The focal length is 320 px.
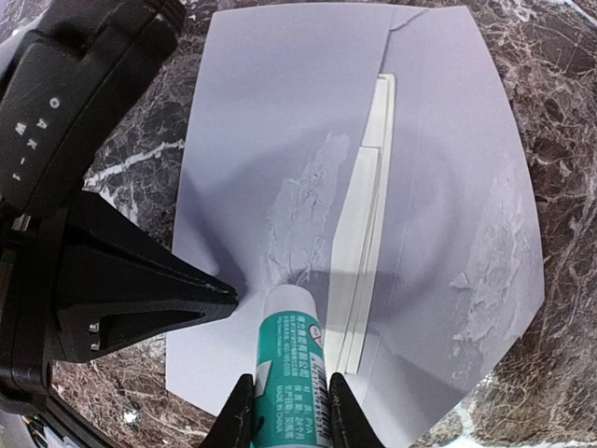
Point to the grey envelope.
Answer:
(252,121)

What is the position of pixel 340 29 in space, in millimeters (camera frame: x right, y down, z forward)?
(23, -89, 126)

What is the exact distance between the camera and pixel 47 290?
0.233 feet

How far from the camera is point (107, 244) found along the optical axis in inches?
3.81

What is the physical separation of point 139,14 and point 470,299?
13.3cm

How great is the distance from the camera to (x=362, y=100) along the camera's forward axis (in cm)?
12.4

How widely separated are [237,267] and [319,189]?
0.170 ft

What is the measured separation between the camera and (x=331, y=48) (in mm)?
128

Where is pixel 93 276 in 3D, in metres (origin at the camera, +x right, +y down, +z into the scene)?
(-0.061, 0.016, 0.086)

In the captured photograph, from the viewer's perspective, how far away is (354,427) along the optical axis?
6.3 centimetres

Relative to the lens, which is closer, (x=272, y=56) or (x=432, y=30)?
(x=432, y=30)

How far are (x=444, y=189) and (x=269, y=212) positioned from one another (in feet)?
0.242

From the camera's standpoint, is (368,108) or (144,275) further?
(368,108)

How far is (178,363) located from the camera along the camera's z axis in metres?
0.163

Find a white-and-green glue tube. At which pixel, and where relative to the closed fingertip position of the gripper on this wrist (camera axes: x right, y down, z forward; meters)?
(289, 359), offset (0.000, -0.013, -0.006)

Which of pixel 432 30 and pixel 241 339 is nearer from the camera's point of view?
pixel 432 30

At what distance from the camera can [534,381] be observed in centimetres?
9.9

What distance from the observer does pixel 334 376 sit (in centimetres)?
8.6

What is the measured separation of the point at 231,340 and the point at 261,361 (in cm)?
6.1
